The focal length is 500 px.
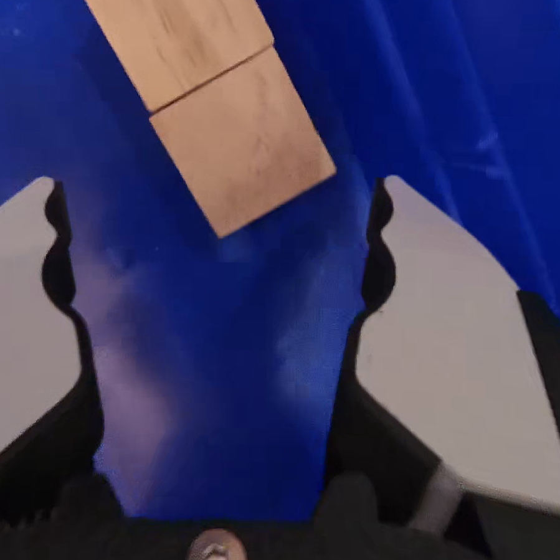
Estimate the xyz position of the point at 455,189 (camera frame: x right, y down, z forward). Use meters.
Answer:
(0.043, -0.025, 0.131)

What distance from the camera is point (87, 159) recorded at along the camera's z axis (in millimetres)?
163

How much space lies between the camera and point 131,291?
18.1 centimetres

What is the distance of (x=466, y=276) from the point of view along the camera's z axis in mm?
96

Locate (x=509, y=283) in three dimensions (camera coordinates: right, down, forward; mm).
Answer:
(39, -1, 95)

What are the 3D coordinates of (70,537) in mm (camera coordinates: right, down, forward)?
(-22, 25, 53)

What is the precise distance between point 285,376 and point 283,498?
0.177 ft

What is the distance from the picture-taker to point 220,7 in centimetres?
12.1

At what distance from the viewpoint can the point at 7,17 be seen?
0.144 m

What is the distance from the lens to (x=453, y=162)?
125 millimetres

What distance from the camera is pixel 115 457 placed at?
0.667 feet

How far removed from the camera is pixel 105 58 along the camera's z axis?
0.505 ft

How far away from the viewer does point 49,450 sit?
6.8 cm
